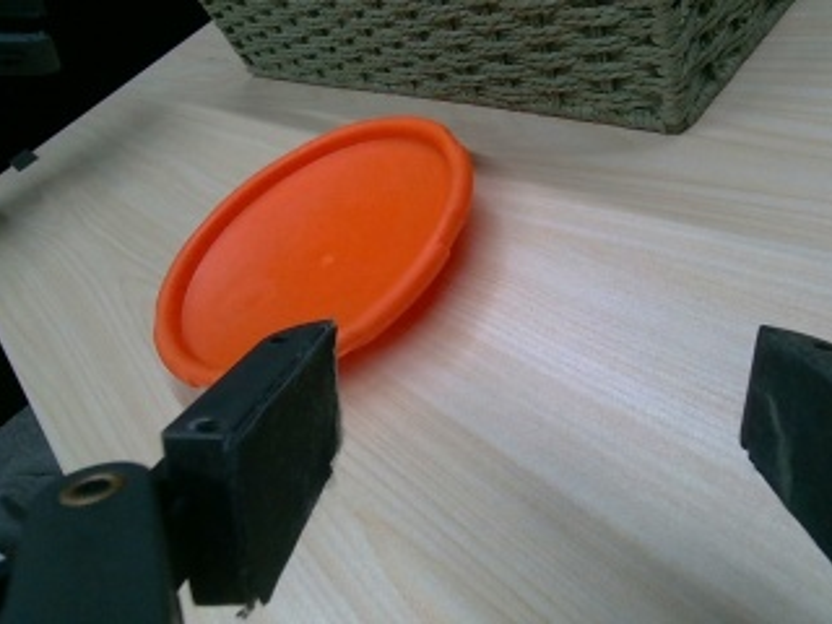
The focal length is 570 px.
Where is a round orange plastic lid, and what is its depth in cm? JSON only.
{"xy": [323, 243], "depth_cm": 25.9}
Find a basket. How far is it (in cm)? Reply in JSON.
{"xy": [625, 63], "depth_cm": 21.5}
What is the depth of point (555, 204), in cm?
22.5
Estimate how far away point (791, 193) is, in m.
0.186
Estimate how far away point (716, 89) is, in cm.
22.9
